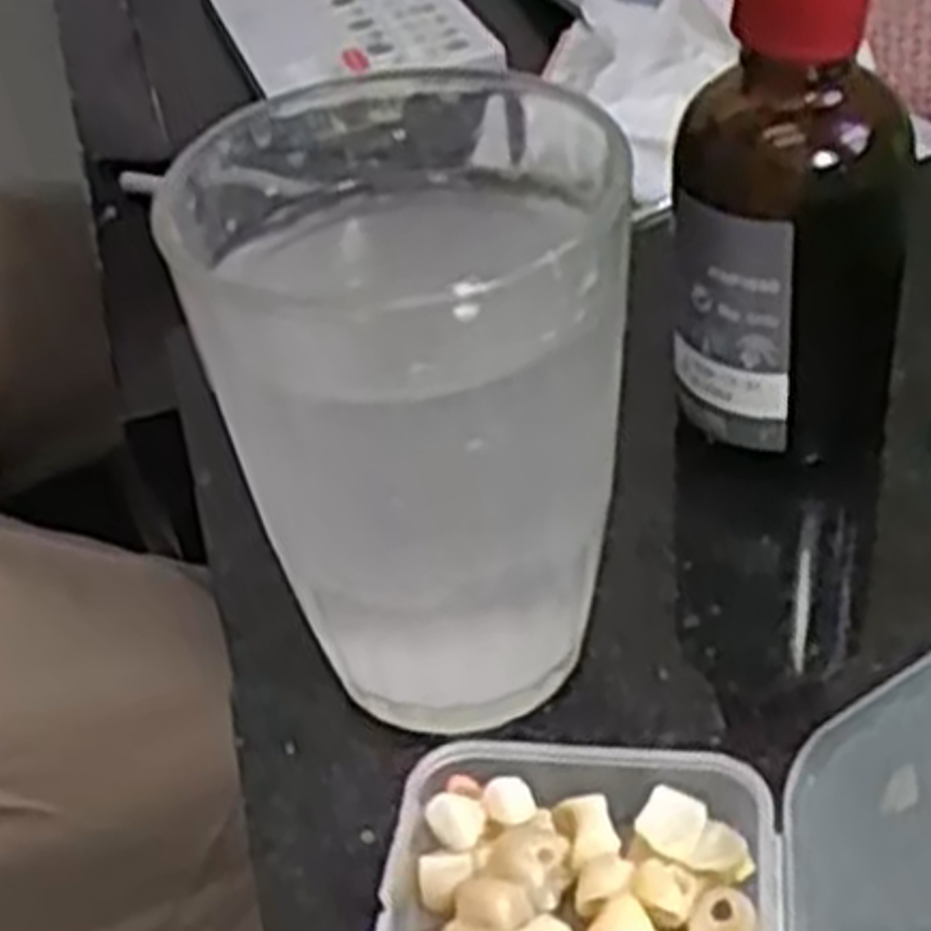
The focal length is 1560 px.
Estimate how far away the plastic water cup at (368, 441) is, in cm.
24.8
